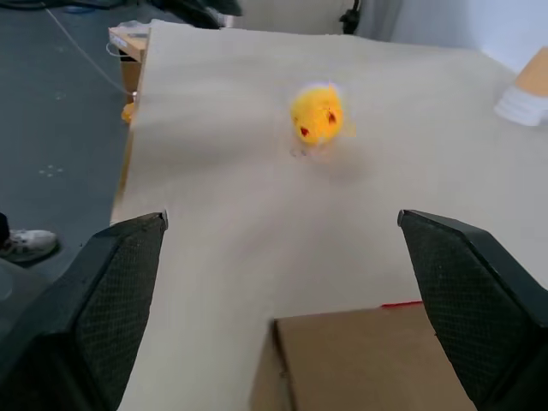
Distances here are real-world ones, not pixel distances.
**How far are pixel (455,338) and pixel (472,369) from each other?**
0.7 centimetres.

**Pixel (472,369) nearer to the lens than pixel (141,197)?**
Yes.

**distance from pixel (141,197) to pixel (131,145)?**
9.0 centimetres.

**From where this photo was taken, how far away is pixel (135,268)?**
7.9 centimetres.

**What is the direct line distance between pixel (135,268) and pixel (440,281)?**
7.3 centimetres.

